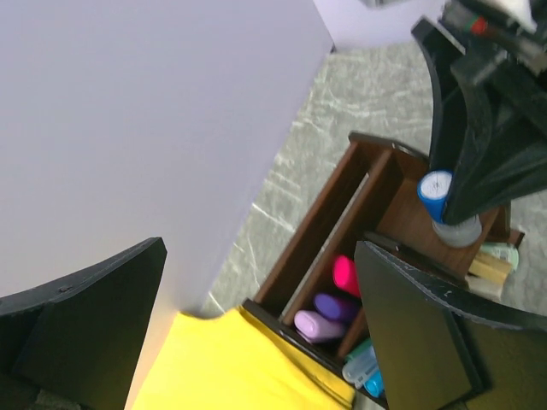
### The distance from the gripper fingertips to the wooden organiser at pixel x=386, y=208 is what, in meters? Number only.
0.194

